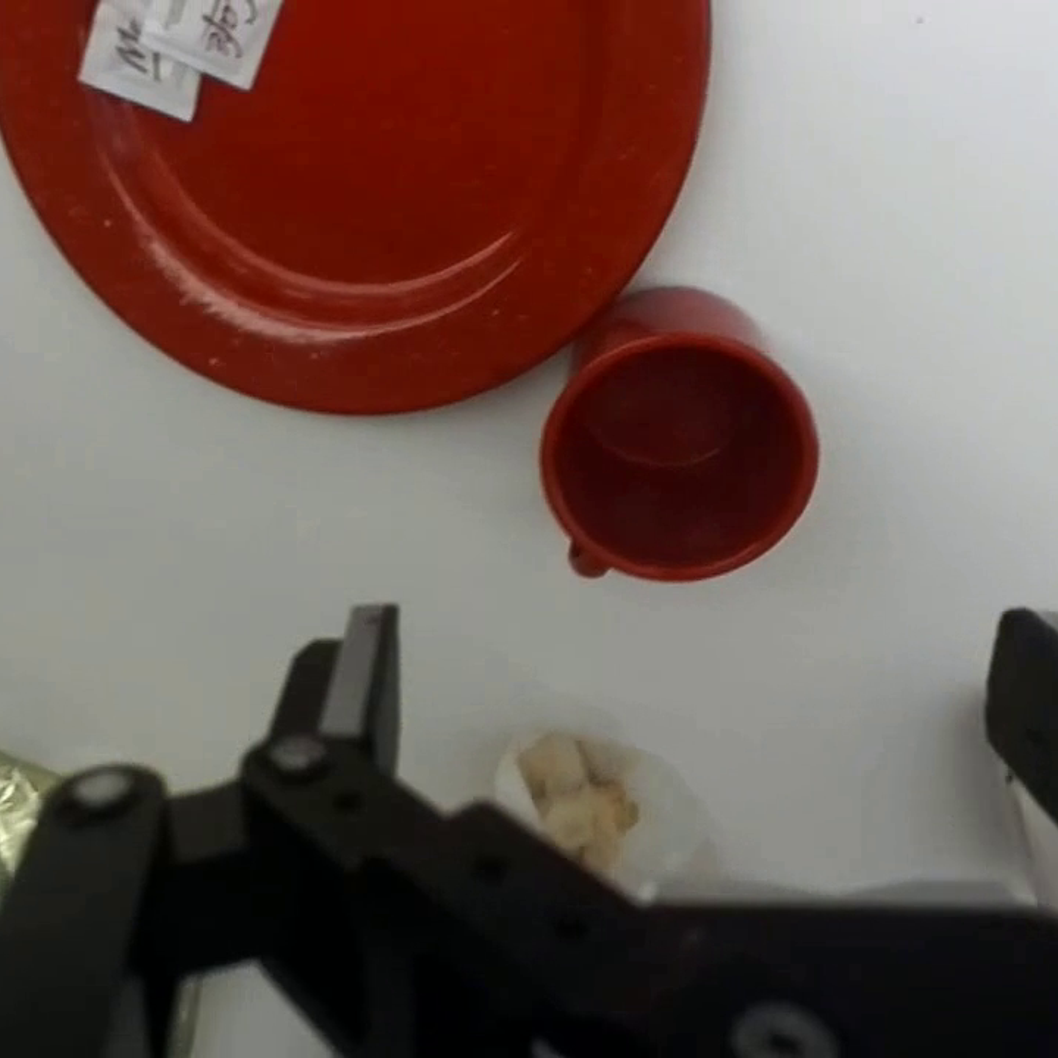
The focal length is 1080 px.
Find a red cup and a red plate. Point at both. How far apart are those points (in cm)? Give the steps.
Red cup: at (678, 457), depth ≈ 44.7 cm
Red plate: at (357, 240), depth ≈ 42.3 cm
Difference across the image ≈ 15.4 cm
Depth difference = 44.7 − 42.3 = 2.4 cm
Straight-line distance = √(difference across the image² + depth difference²) = √(15.4² + 2.4²) = 15.6 cm
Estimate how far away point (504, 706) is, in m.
0.522
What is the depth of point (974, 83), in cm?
37.3
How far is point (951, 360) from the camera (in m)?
0.419
